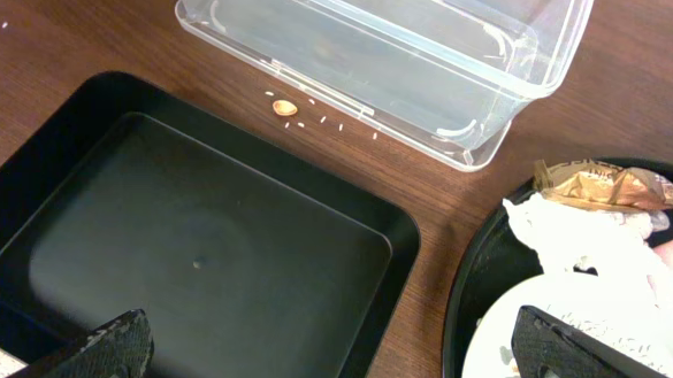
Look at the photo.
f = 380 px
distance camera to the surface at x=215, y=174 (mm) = 296
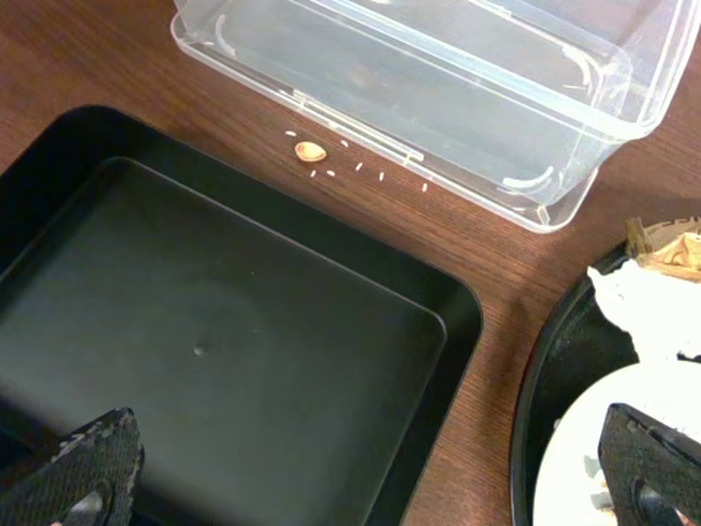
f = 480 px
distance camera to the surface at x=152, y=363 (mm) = 271
